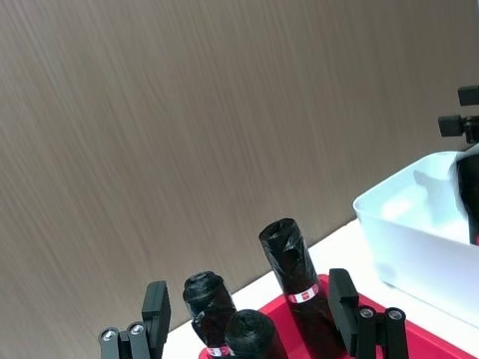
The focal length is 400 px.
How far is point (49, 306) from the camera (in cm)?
49.7
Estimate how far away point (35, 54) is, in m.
0.459
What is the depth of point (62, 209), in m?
0.491
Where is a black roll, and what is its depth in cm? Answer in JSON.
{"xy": [282, 239], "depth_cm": 39.8}
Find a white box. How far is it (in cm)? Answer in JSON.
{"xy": [411, 216], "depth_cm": 56.7}
